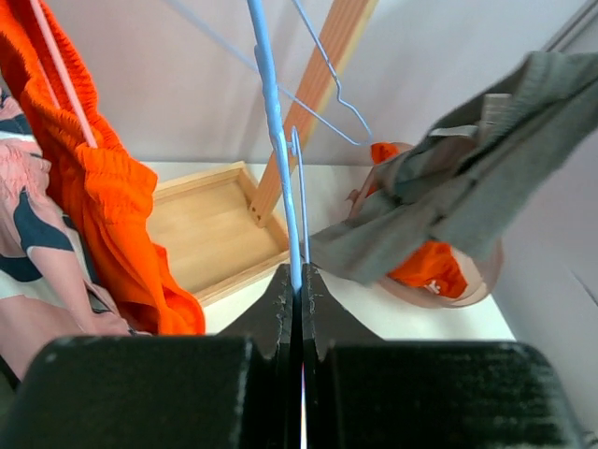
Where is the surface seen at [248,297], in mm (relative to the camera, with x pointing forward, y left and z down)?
(658, 88, 128)

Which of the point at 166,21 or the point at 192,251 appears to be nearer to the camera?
the point at 166,21

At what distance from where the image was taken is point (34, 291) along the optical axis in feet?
0.611

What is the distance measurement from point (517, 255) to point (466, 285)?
22.7 centimetres

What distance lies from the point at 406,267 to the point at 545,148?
37.3cm

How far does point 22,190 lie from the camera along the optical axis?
7.26 inches

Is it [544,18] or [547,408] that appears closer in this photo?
[547,408]

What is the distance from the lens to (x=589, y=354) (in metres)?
0.777

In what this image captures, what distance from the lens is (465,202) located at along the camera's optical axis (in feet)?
1.580

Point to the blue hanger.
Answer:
(277, 140)

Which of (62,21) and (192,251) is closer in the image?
(62,21)

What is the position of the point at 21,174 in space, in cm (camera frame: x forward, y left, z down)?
(18.6, 14.0, -2.7)

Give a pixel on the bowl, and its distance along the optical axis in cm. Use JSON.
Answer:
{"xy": [481, 281], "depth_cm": 77.7}

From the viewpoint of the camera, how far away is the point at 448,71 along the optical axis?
0.785m

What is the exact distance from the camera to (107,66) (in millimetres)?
565

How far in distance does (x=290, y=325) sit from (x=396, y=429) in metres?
0.061

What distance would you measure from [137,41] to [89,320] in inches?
19.74

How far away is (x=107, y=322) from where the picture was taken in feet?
0.633

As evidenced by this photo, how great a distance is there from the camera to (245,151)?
820 mm
